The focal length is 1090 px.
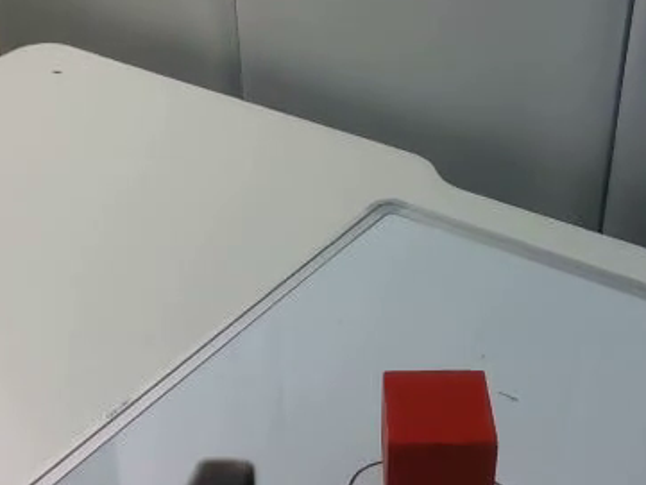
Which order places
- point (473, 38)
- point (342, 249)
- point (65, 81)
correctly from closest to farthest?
point (342, 249)
point (473, 38)
point (65, 81)

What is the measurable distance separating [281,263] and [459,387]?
300mm

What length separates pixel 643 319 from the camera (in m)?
0.732

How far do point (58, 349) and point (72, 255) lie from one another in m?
0.114

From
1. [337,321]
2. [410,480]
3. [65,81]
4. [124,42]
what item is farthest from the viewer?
[124,42]

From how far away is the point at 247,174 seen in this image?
0.918 m

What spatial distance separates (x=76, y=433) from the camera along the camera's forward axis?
658mm

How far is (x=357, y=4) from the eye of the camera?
958mm

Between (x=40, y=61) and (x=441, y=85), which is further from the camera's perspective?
(x=40, y=61)

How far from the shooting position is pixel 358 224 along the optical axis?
837 mm

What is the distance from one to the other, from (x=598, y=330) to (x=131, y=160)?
0.431 m

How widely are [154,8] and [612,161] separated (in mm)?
510

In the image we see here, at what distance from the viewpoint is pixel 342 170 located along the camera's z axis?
0.920 metres

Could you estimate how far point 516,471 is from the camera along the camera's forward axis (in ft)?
2.022

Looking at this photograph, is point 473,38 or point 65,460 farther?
point 473,38

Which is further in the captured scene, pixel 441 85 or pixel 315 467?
pixel 441 85

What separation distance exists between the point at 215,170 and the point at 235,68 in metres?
0.205

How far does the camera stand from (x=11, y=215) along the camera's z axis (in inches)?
34.22

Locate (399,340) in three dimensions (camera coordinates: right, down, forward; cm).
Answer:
(5.1, 6.5, 71.6)

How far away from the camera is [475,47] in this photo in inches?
35.48

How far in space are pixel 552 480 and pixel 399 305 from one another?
18.1 cm

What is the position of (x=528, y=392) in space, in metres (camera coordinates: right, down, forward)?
(0.126, 0.092, 0.672)

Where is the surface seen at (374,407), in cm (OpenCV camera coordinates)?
(3.2, 10.0, 66.4)
